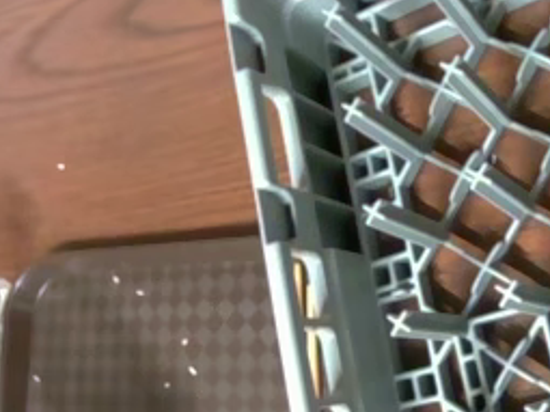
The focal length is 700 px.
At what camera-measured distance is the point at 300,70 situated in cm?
42.9

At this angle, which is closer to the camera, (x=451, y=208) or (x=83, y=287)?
(x=451, y=208)

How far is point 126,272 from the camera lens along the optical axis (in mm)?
535

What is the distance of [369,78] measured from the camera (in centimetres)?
43.4

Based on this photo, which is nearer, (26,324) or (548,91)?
(548,91)

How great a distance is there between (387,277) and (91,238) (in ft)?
0.853

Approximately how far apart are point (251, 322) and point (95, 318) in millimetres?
142

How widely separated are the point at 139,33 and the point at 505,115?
0.321 metres

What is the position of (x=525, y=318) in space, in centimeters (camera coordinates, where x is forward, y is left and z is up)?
(35.1, -13.1, -5.9)

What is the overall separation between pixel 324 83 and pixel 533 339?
20.3 centimetres

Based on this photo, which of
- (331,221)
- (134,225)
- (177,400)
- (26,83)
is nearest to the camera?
(331,221)

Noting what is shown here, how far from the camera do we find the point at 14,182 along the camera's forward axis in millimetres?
635

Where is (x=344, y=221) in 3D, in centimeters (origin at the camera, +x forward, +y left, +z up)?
(40.7, -4.1, -0.9)

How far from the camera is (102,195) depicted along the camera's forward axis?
57.1cm

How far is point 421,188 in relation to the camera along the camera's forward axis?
15.93 inches

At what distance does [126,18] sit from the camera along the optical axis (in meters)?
0.592

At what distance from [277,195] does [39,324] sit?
299mm

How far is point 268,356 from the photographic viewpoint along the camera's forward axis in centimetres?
45.0

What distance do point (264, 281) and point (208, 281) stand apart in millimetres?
46

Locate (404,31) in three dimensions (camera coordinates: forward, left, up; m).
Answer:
(0.430, -0.080, 0.106)

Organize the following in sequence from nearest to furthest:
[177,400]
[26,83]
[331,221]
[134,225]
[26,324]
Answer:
[331,221], [177,400], [134,225], [26,324], [26,83]

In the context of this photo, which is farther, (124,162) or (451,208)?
(124,162)

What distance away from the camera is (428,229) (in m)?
0.366
